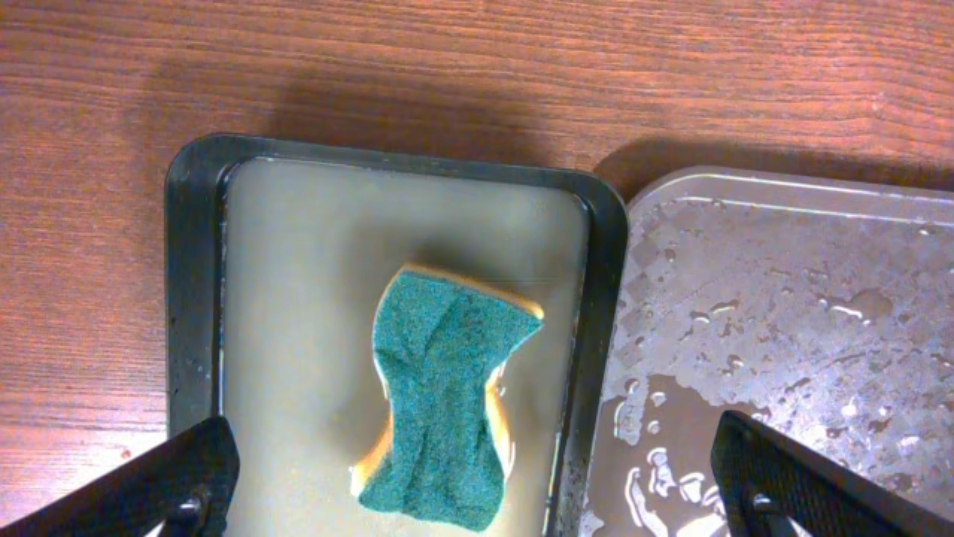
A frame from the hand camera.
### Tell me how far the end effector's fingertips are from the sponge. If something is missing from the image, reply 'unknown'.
roughly 12.6 centimeters

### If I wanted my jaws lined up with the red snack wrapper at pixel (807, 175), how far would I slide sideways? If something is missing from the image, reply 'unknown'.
unknown

